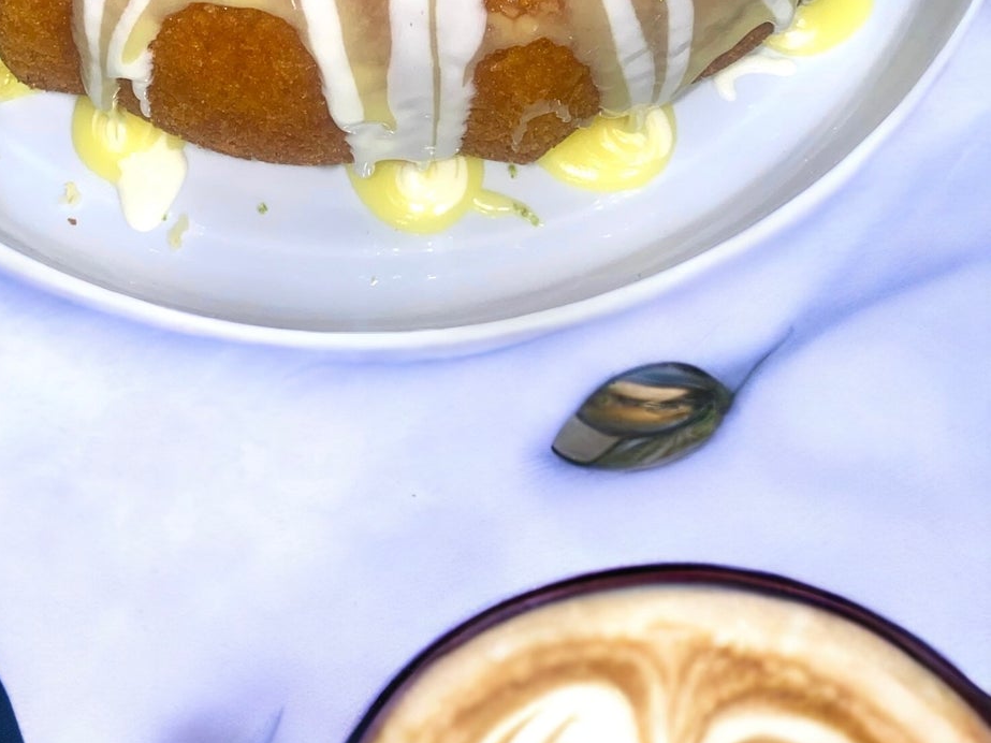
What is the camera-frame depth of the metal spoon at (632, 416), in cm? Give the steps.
Opposite edges: (558, 457), (723, 383)
Actual size across the view: about 3.7 cm
Size in the image = sqrt((723 - 558)^2 + (457 - 383)^2) = 181 px
Focal length: about 2790 px
Distance from the camera = focal length * actual size / size in the image = 2790 * 3.7 / 181 = 57.0 cm
